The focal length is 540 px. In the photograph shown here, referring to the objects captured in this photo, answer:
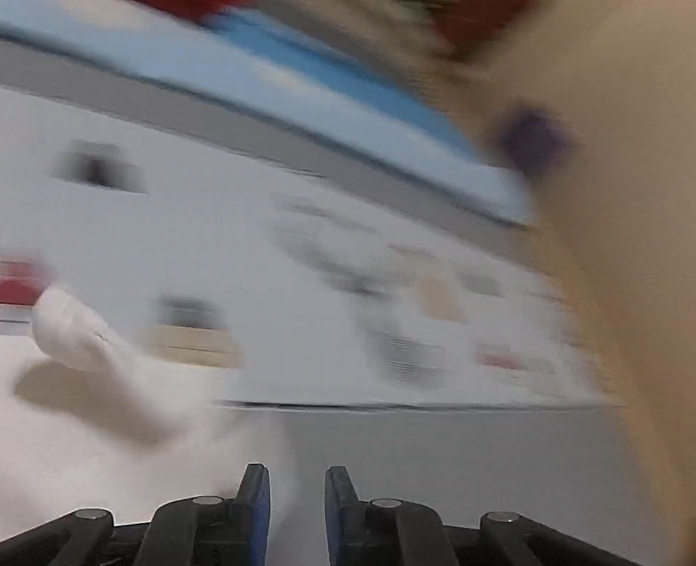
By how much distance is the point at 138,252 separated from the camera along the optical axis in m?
0.41

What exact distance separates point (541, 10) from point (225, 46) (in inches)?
47.08

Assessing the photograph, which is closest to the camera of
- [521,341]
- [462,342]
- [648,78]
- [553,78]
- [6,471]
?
[6,471]

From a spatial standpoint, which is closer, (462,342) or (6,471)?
(6,471)

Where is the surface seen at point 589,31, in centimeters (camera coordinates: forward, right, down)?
(143.4, 76.7, -81.1)

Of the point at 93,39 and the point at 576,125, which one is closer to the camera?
the point at 93,39

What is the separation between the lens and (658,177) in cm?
130.3

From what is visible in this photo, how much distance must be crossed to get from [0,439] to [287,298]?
303 mm

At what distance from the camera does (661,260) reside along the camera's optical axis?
128.1 centimetres

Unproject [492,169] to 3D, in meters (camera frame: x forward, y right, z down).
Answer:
(1.249, 0.351, -0.280)

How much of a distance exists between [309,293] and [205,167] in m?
0.18

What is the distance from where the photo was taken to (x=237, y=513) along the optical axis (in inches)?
3.96

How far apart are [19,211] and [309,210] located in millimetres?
352

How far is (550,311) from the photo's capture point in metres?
1.06

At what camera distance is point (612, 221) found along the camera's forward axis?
1.39 meters

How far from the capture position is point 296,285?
525 mm

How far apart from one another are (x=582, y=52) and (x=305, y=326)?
4.790 feet

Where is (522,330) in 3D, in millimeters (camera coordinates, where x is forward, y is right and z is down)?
(873, 297, 75)

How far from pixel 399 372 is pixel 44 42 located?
1.777ft

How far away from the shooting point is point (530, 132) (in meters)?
1.51

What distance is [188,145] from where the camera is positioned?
0.56 metres

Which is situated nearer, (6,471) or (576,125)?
(6,471)

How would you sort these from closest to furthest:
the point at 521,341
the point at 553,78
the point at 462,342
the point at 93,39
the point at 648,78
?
the point at 93,39
the point at 462,342
the point at 521,341
the point at 648,78
the point at 553,78
